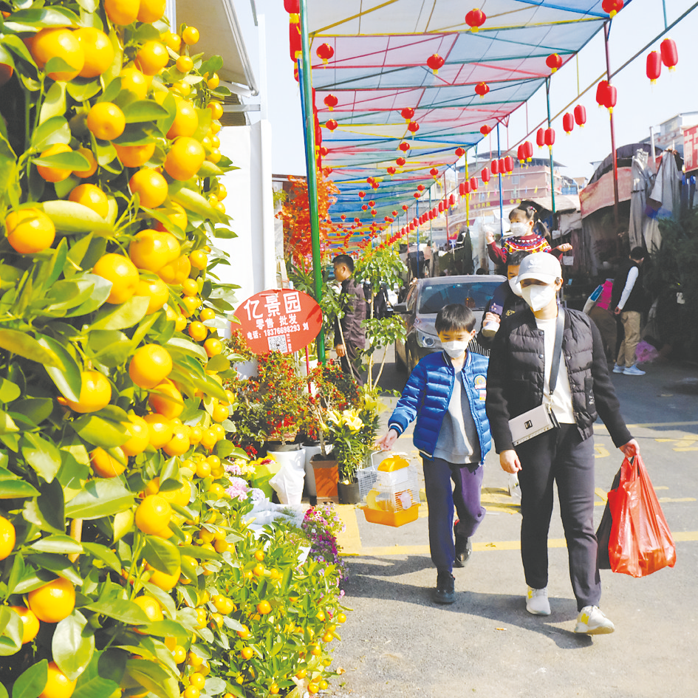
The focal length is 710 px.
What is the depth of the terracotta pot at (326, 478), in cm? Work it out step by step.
Edge pixels: (316, 459), (320, 503)
Physical size ≈ 34.3 cm
Size in pixels = sqrt((320 - 316)^2 + (503 - 459)^2) = 44 px
Depth = focal length * physical size / size in pixels = 710 * 34.3 / 44 = 553.5 cm
